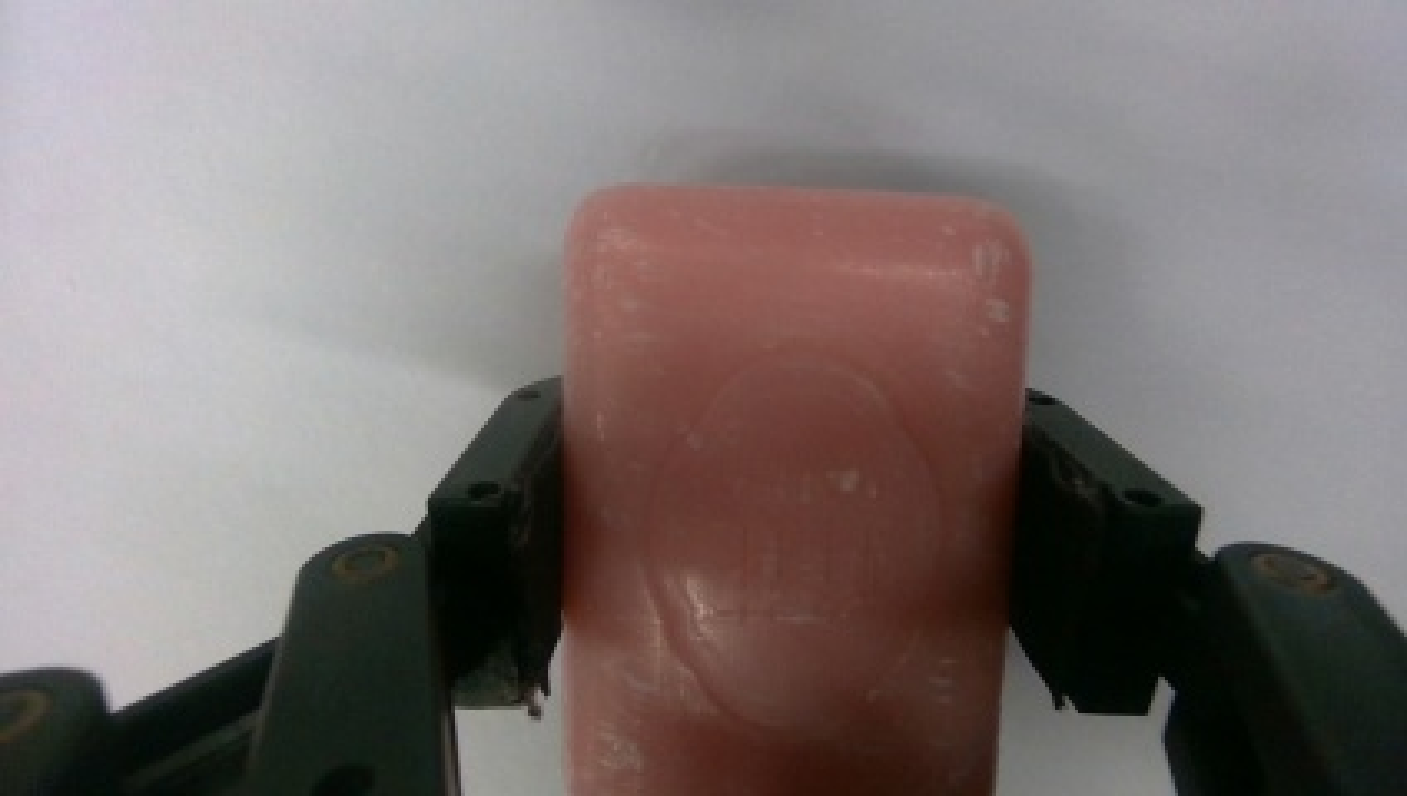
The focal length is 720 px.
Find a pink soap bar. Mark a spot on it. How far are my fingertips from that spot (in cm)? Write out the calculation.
Where the fingertips would meet: at (759, 439), depth ≈ 11.2 cm
Pink soap bar: at (798, 320), depth ≈ 7.3 cm
Forward = object depth - fingertip depth = 7.3 - 11.2 = -3.9 cm
Right of the fingertips ≈ 0.1 cm
Down from the fingertips ≈ -1.4 cm
Straight-line distance = √(forward² + right² + down²) = √((-3.9)² + 0.1² + (-1.4)²) = 4.1 cm
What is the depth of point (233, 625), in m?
0.129
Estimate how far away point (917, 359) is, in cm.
7.3
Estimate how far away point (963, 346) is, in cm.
7.3
